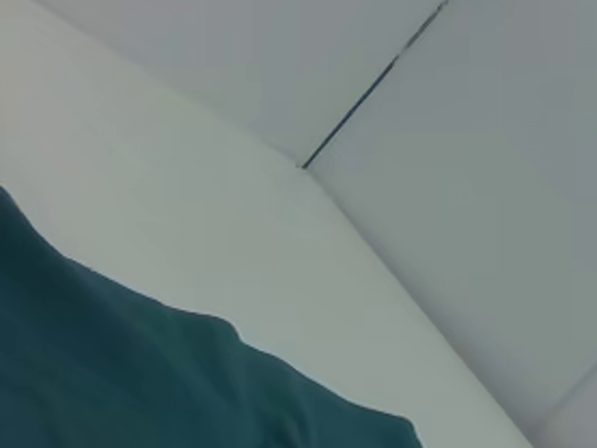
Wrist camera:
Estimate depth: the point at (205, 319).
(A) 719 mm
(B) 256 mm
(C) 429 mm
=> (A) 719 mm
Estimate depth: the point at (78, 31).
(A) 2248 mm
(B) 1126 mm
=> (B) 1126 mm
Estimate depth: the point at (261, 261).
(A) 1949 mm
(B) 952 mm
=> (B) 952 mm
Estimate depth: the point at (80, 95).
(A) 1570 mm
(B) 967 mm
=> (B) 967 mm
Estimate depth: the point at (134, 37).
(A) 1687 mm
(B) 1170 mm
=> (B) 1170 mm
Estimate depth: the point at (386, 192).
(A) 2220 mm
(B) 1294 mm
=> (B) 1294 mm
